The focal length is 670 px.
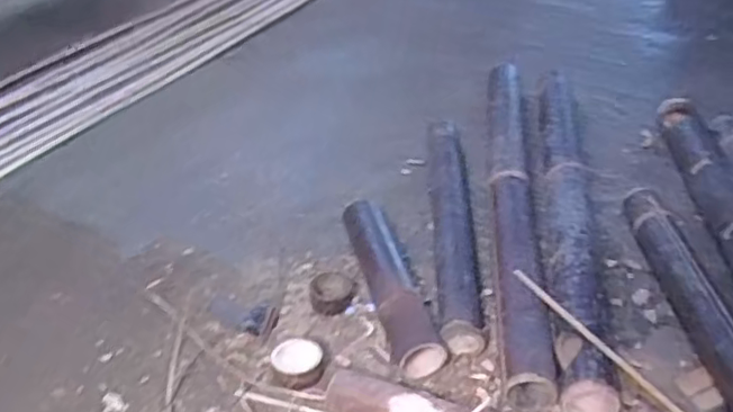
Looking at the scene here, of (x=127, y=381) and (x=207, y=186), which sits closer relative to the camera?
(x=127, y=381)

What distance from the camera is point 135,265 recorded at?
95.6 centimetres

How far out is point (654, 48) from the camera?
4.449 ft

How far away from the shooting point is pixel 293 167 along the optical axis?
112.8 centimetres

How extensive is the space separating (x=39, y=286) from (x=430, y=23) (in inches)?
38.21

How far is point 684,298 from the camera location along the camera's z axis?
78.4cm

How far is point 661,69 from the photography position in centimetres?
129.0

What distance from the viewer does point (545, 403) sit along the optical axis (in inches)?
29.36

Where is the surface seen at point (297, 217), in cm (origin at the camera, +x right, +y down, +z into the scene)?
(-10.6, 1.8, 103.0)

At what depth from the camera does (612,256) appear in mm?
928

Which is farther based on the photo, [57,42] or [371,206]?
[57,42]

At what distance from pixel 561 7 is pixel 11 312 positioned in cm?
127.7

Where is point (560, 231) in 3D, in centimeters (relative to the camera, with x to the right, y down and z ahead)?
(26.2, 3.4, 90.4)

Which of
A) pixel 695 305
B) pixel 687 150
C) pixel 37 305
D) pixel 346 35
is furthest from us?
pixel 346 35

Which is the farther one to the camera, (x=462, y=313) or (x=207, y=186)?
(x=207, y=186)

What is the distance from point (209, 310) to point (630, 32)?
3.539 feet

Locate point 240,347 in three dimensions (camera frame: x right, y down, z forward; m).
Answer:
(-0.159, 0.178, 0.843)

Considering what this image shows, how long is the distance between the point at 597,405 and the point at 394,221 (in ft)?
1.345

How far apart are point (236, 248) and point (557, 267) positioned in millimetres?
461

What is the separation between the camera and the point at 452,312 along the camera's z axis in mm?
856

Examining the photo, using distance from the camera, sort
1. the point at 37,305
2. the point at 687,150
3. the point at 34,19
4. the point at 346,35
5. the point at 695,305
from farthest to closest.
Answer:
the point at 34,19 → the point at 346,35 → the point at 687,150 → the point at 37,305 → the point at 695,305

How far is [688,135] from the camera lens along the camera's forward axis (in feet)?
3.481

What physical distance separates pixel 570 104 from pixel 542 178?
0.934 ft
